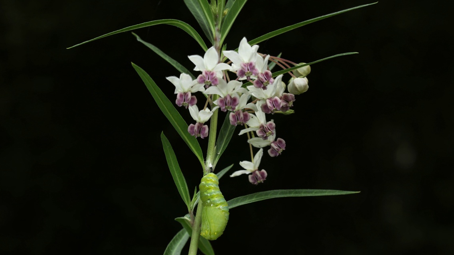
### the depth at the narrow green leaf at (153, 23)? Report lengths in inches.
10.3 in

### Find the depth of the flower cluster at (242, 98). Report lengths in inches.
10.2 in

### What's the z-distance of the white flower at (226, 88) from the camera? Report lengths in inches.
10.0 in

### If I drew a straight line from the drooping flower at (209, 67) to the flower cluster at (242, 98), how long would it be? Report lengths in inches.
0.7 in

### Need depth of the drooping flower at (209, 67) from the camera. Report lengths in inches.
10.1 in

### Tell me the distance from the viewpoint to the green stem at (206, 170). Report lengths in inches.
10.7 in

